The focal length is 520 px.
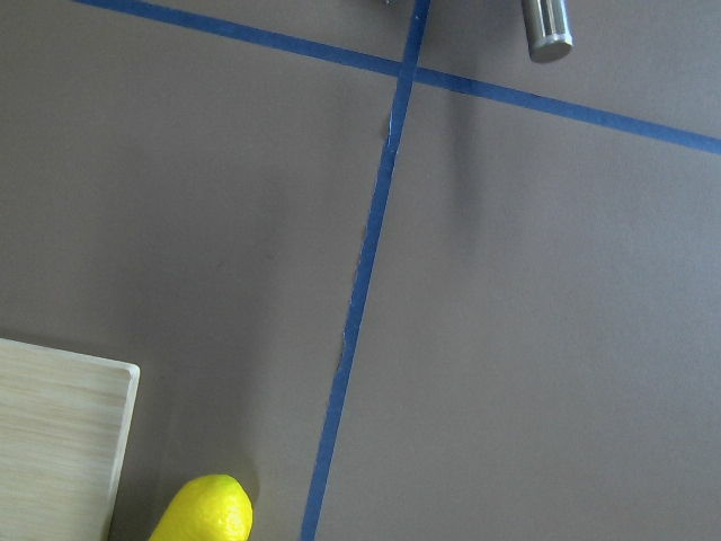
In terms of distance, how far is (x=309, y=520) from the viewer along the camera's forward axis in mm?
351

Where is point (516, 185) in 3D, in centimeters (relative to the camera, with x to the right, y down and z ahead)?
(10.6, -5.7, 35.9)

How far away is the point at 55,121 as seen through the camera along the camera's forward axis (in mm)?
338

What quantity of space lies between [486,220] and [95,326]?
270 millimetres

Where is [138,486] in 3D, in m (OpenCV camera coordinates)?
(-0.147, 0.143, 0.342)

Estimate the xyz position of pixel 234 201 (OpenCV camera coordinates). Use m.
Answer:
(-0.084, -0.045, 0.346)

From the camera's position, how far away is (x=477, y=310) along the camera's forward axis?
14.08 inches

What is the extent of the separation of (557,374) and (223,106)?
11.46 inches

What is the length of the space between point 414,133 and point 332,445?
218 millimetres

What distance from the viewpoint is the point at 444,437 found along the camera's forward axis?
357 millimetres

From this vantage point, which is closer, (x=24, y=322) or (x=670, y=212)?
(x=24, y=322)

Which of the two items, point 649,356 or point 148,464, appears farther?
point 649,356

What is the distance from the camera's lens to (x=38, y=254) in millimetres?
338

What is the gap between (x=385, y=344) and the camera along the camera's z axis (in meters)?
0.354

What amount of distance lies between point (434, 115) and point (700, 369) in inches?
10.22

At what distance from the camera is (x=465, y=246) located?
35.7cm

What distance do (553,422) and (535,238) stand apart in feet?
0.421

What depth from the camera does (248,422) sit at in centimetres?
34.8

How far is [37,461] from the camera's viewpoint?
32.7cm

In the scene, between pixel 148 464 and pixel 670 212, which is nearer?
pixel 148 464
